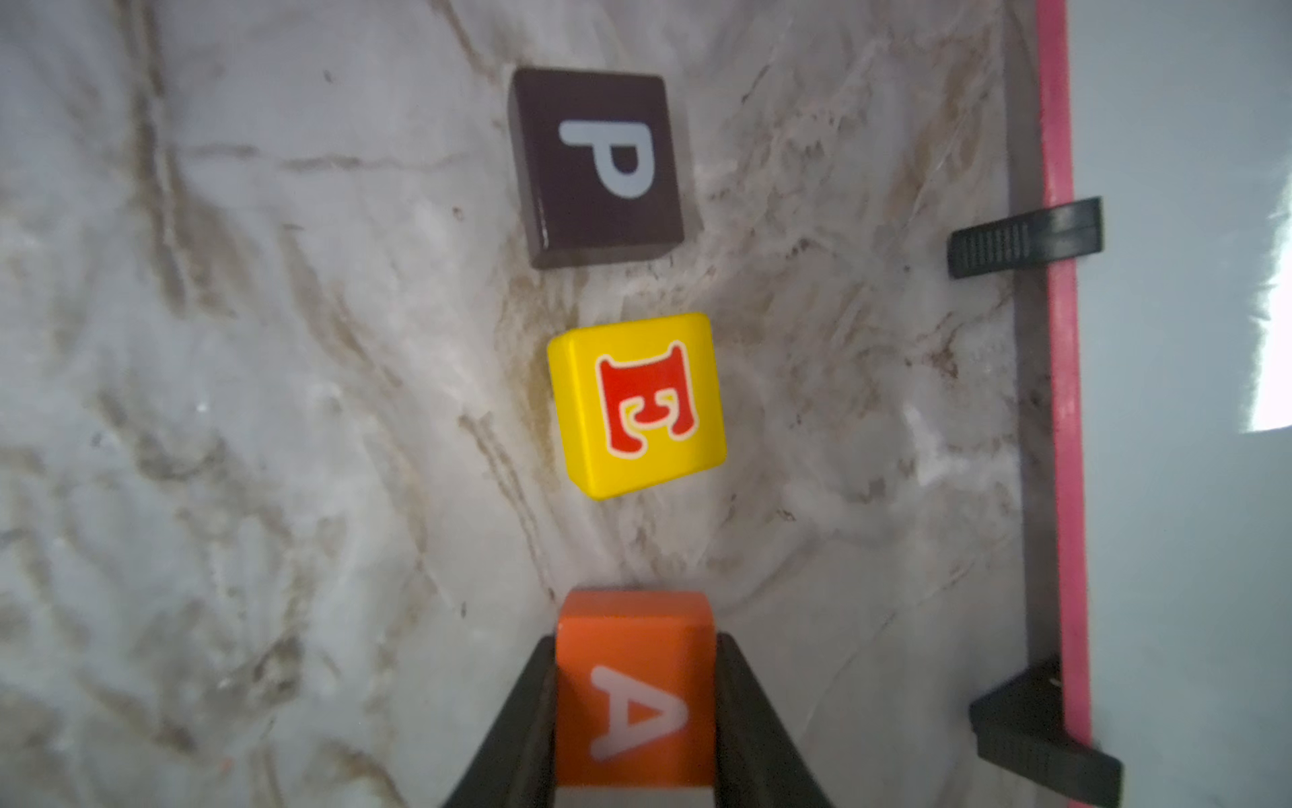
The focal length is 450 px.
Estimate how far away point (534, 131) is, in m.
0.081
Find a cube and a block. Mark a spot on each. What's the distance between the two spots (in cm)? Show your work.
Cube: at (634, 641), depth ≈ 8.4 cm
Block: at (589, 122), depth ≈ 8.4 cm
Gap in the image plane ≈ 9.0 cm
Depth gap = 8.4 − 8.4 = 0.0 cm
Distance = √(gap in the image plane² + depth gap²) = √(9.0² + 0.0²) = 9.0 cm
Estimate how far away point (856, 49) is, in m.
0.125
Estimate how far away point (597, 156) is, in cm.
8.5
